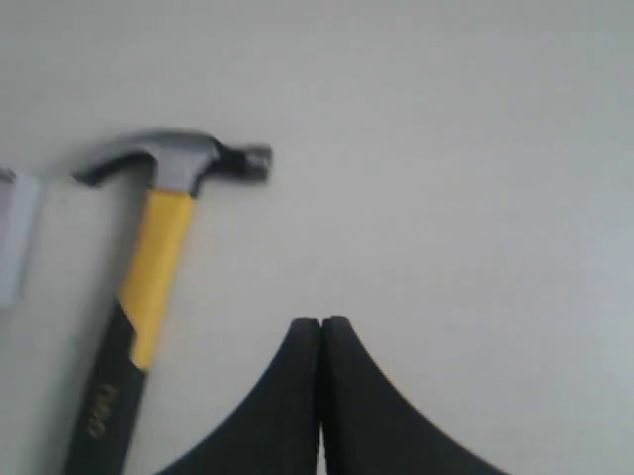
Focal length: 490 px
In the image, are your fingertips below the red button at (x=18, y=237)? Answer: Yep.
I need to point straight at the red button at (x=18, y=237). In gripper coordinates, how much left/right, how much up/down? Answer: 17.6 cm left, then 3.9 cm down.
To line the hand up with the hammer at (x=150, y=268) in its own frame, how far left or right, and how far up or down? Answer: 9.1 cm left, then 4.7 cm down.
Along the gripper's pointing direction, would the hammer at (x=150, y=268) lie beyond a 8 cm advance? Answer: Yep.
